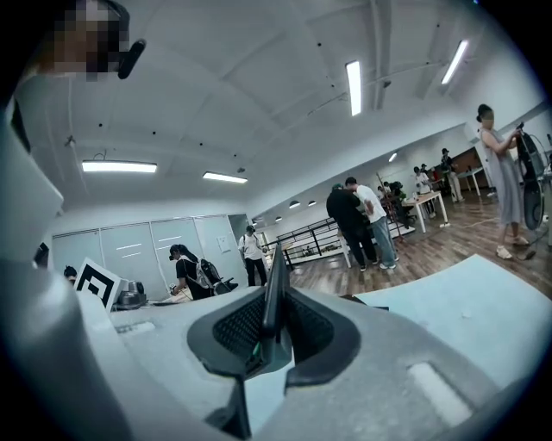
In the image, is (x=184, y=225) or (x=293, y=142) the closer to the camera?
(x=184, y=225)

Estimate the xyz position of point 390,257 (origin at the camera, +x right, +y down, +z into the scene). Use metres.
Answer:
(1.749, 0.572, 1.630)

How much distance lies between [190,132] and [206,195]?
1843 millimetres

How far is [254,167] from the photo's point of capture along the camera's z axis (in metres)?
4.14

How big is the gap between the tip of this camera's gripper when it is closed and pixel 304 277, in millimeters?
3094

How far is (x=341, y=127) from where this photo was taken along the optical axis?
9.595 feet

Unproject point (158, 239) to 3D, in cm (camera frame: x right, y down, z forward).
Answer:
(-249.8, 36.7, 213.9)

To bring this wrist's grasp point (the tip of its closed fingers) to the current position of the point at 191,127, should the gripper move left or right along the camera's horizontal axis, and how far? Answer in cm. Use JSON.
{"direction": "left", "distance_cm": 166.3}

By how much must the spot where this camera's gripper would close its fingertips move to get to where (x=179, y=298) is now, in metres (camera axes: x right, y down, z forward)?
(-1.571, 1.185, 1.509)

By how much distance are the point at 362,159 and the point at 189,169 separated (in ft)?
14.68

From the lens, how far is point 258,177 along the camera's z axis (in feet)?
14.49

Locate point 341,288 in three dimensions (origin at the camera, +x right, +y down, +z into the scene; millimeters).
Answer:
(1020, 1085, 1834)

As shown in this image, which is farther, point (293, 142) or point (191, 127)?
point (293, 142)

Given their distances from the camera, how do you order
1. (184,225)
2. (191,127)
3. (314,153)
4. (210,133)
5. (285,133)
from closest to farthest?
(191,127) < (210,133) < (184,225) < (285,133) < (314,153)

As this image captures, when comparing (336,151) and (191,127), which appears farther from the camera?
(336,151)

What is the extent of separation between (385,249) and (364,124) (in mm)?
3238

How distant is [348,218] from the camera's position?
2.03 m

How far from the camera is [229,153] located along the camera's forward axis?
3124 millimetres

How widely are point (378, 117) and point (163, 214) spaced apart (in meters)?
5.87

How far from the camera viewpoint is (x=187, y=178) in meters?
3.11

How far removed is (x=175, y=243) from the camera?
7.961 ft

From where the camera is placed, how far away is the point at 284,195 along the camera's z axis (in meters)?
4.06

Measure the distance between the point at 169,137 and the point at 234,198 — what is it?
8.874ft

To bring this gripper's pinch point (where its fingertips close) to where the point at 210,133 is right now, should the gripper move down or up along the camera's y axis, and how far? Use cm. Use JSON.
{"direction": "up", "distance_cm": 191.4}

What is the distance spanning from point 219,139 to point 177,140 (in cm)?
92.2

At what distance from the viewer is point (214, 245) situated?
10.517ft

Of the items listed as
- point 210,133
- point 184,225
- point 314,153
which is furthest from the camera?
point 314,153
